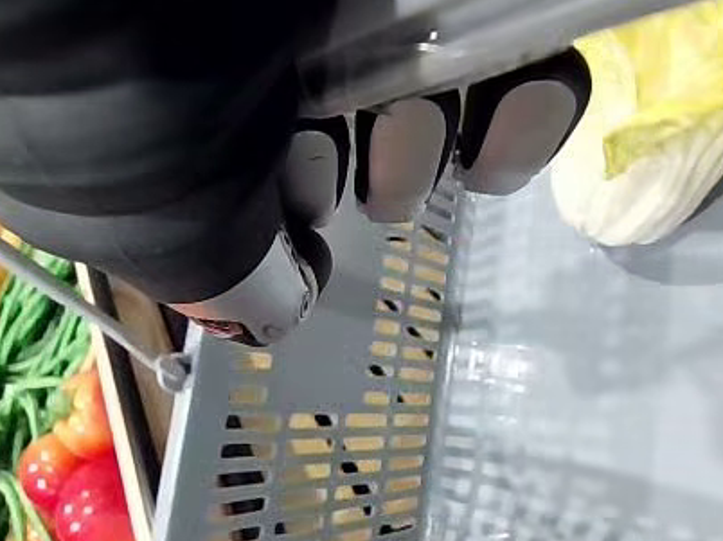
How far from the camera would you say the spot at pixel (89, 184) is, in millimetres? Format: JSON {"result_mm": 59}
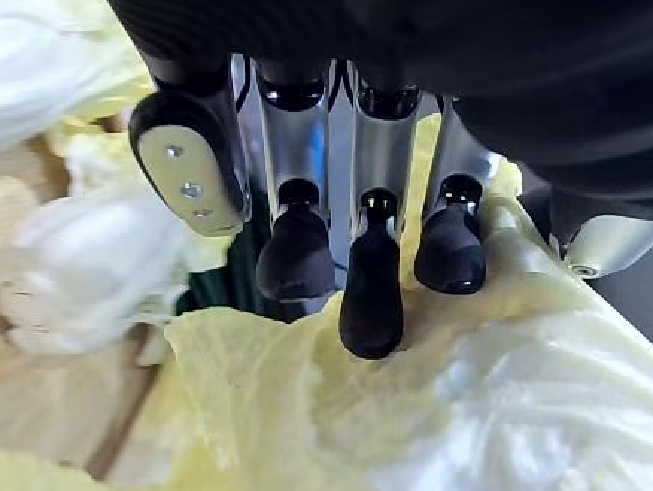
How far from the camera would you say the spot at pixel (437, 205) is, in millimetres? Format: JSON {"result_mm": 123}
